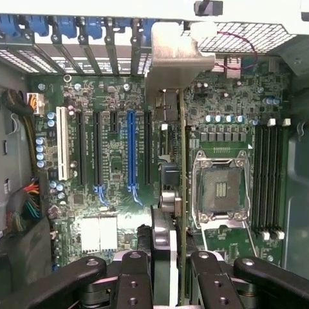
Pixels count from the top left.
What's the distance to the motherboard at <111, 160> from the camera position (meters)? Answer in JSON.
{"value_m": 0.313}

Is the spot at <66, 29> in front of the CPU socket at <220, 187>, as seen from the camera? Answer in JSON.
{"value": true}

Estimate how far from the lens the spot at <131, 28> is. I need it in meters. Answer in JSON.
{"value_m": 0.196}

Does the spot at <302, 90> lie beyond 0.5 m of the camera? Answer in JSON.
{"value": false}

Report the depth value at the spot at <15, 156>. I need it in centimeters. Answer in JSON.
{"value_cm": 26.9}

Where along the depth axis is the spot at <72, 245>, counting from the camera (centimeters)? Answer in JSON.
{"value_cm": 31.7}

